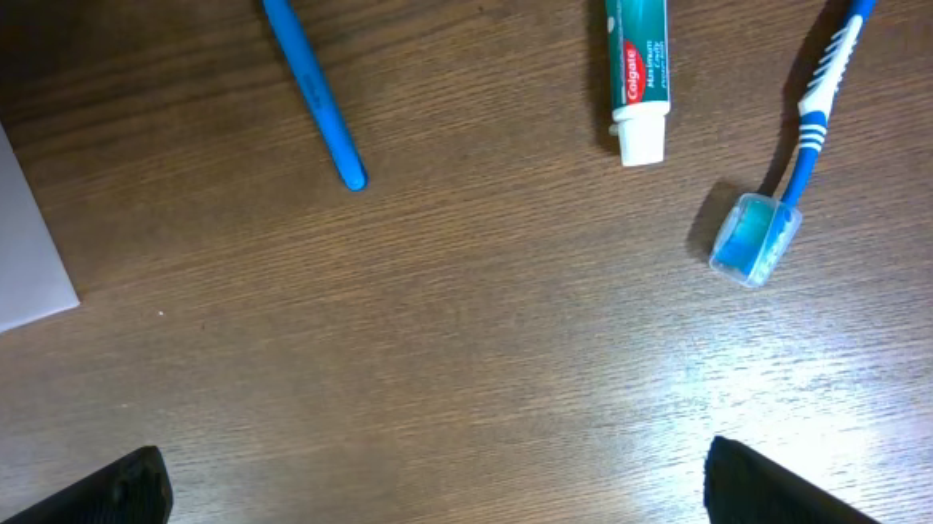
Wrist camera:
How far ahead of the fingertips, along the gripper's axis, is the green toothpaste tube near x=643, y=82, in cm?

Roughly 14.7cm ahead of the tips.

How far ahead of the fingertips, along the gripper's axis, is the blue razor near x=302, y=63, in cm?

Roughly 16.9cm ahead of the tips.

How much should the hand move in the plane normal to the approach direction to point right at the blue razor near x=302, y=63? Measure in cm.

You'd move 5.0cm left and 6.6cm up.

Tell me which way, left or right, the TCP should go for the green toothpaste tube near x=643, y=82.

Easy: right.

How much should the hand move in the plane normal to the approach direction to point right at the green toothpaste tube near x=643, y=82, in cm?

Shift 8.8cm right and 6.0cm up.

